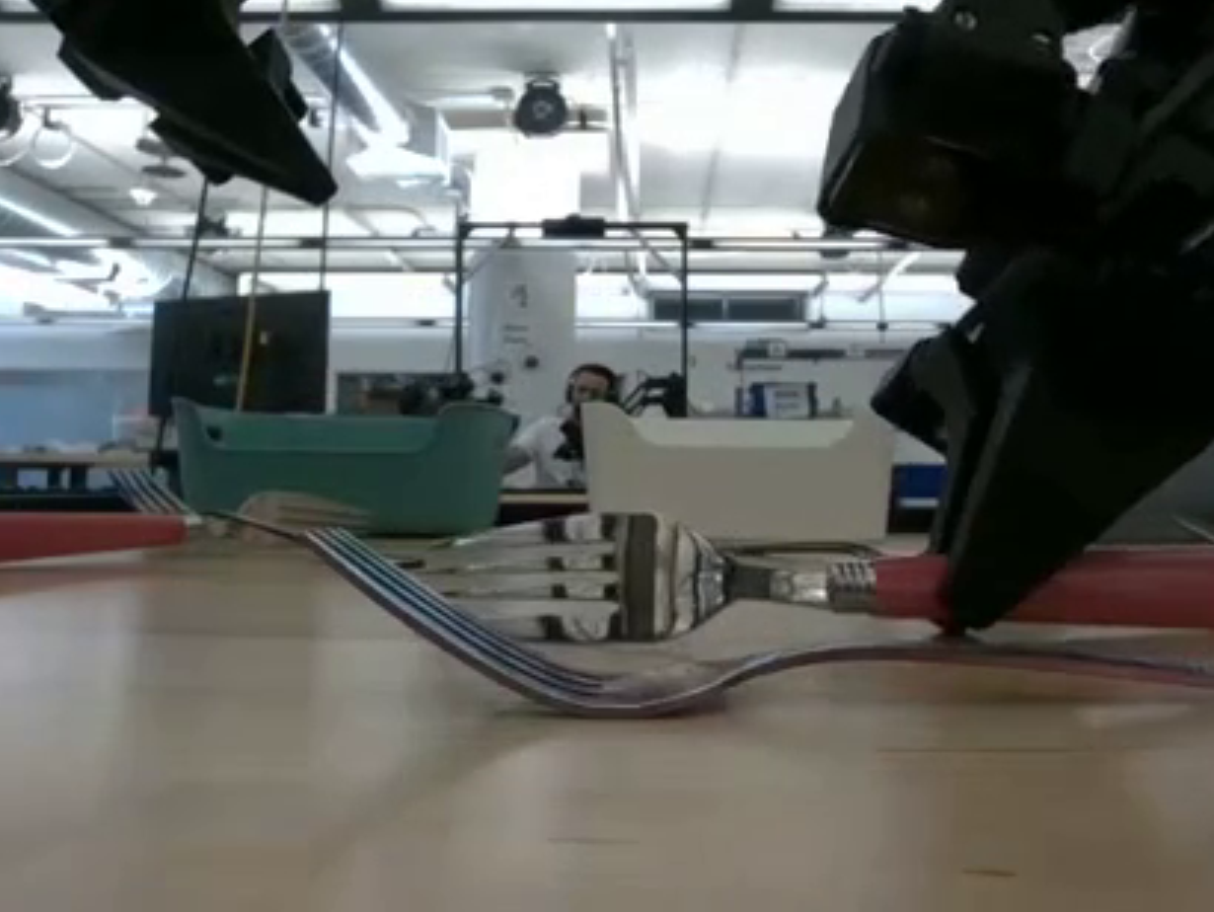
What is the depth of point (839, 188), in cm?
25.4
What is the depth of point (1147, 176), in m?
0.233
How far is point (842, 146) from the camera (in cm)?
24.8
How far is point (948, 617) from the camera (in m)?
0.225
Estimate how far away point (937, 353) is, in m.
0.258
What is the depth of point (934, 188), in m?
0.247
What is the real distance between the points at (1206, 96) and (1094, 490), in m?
0.089
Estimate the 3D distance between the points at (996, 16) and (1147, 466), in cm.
10.8
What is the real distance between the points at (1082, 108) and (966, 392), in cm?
7.6
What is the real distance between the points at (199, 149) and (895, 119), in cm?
26.0
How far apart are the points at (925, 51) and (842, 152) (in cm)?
3.3
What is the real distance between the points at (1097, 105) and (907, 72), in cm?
5.1
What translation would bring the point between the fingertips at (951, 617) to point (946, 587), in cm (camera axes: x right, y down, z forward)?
-0.3, -0.8, -0.4
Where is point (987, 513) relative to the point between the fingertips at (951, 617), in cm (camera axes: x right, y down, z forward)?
0.6, -2.4, -0.6
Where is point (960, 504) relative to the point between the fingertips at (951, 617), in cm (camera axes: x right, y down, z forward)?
0.7, -2.4, 1.6
